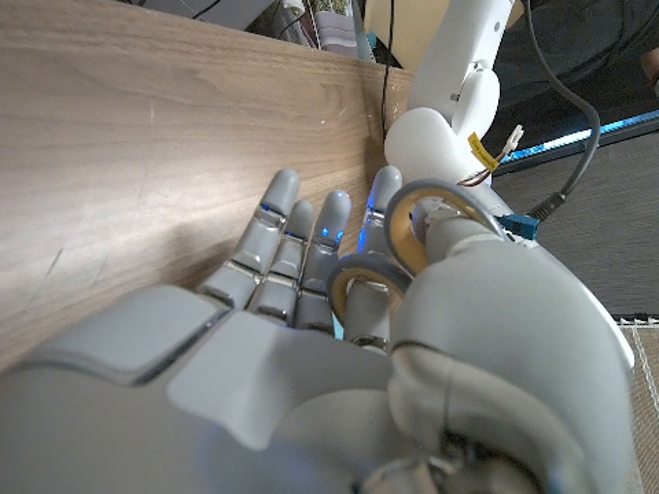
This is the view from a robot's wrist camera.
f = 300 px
* **the spot at pixel (48, 220) distance from lens:** 14.5 centimeters.
* **more distant of the spot at pixel (317, 120) / the spot at pixel (623, 162):** The spot at pixel (623, 162).
* **range the spot at pixel (10, 247) to the spot at pixel (175, 246):** 5.9 centimeters.
* **larger camera distance the spot at pixel (564, 151) or the spot at pixel (175, 246):** The spot at pixel (564, 151).
* **the spot at pixel (10, 247) distance from lens:** 13.5 centimeters.
* **the spot at pixel (613, 133) depth (from camera):** 140.5 centimeters.
